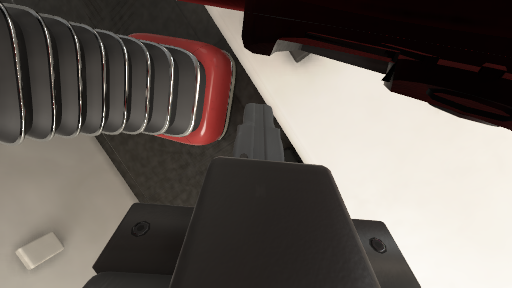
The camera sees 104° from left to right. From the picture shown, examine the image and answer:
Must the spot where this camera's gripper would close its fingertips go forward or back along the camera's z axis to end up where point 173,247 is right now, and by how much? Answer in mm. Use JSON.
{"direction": "back", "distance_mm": 114}

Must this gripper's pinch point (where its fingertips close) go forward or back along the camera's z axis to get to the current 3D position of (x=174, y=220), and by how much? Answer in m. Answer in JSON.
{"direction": "back", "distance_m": 0.108}

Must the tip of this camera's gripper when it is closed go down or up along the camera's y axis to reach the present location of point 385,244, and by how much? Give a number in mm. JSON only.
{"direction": "down", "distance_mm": 55}

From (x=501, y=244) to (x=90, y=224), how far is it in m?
1.47

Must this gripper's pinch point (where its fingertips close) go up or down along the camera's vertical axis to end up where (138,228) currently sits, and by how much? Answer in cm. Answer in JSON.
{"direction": "down", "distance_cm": 4.8}

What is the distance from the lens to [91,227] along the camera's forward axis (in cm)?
107.5

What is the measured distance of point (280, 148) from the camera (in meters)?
0.11

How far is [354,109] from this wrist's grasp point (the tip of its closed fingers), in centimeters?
11.9

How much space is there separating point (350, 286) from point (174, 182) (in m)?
1.35

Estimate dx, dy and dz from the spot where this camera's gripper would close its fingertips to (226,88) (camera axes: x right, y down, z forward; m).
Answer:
(-0.132, -0.220, 0.730)

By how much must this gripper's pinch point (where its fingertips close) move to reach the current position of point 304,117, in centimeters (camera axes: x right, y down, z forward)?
(5.5, -0.5, 6.9)

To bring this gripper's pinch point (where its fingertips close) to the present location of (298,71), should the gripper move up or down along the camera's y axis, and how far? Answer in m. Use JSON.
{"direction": "up", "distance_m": 0.056}

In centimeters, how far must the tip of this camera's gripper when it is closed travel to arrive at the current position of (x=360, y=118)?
12.5

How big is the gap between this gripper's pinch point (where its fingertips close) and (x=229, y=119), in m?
0.87

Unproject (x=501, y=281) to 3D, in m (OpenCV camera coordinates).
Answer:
(0.266, 0.149, 0.219)

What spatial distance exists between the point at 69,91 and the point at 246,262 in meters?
0.75

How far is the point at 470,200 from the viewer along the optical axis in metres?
0.21

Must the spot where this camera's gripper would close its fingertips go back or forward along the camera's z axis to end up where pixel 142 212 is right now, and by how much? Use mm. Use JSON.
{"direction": "back", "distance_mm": 107}

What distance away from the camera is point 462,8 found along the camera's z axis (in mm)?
35

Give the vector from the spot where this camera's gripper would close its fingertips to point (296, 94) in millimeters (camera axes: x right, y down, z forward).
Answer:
(45, -31, 66)
